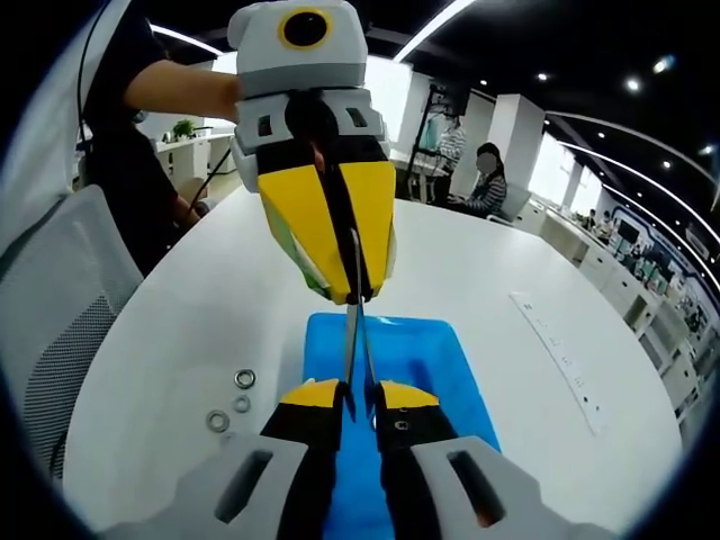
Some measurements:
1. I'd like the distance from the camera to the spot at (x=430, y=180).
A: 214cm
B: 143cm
A
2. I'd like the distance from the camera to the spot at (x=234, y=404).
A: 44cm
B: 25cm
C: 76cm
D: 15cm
D
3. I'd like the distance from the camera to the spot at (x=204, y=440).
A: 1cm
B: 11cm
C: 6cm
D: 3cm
B
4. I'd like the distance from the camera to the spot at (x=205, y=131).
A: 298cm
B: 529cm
A
